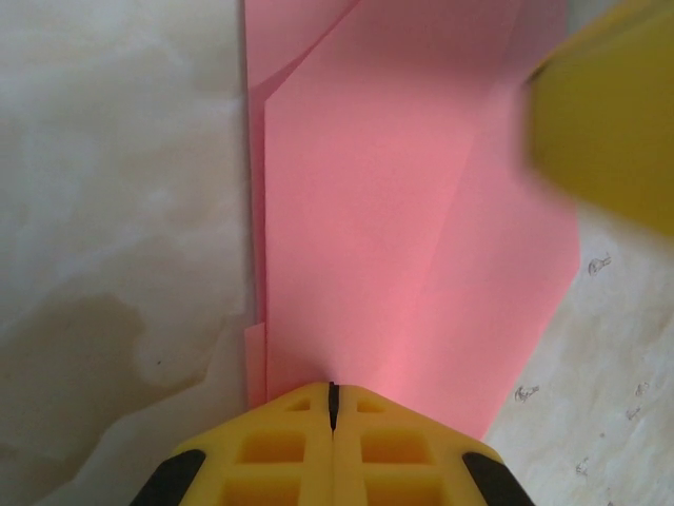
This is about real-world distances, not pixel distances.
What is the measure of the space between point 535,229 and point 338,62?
0.257ft

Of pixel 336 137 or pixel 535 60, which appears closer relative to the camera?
pixel 336 137

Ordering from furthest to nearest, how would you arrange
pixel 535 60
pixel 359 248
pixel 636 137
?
pixel 535 60
pixel 359 248
pixel 636 137

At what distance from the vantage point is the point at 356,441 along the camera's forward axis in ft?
0.222

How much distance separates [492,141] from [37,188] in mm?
102

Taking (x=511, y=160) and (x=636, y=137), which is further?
(x=511, y=160)

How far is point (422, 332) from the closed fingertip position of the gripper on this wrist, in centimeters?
3.0

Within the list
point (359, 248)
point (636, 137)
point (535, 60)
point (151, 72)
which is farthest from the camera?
point (535, 60)

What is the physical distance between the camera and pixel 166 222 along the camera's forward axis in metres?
0.074

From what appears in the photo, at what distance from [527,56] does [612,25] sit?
0.225ft

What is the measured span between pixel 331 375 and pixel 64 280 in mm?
56

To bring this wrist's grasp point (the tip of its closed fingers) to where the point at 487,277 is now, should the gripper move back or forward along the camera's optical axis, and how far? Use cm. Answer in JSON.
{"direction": "forward", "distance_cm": 2.2}

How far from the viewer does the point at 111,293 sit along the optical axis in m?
0.071

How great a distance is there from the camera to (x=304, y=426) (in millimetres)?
72

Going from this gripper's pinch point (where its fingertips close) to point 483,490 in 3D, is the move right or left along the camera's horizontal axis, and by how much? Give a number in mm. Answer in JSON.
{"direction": "right", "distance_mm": 20}

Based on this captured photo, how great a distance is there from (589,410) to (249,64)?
167mm

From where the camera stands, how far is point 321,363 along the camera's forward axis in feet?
0.303

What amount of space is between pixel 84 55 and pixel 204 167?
2.5cm

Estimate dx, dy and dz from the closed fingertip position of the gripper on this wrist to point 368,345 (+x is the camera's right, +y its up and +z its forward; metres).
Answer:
(0.008, 0.013, 0.004)

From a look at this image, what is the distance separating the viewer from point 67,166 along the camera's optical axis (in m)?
0.066

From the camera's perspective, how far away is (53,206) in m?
0.065

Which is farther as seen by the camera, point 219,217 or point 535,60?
point 535,60

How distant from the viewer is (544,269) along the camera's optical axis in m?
0.129

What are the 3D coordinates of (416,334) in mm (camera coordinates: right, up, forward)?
(22, -20, 105)

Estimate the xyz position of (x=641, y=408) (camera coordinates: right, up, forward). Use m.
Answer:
(0.135, -0.066, 0.177)

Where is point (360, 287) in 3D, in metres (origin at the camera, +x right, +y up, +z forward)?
(0.007, -0.007, 0.094)

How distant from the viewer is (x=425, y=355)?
0.353ft
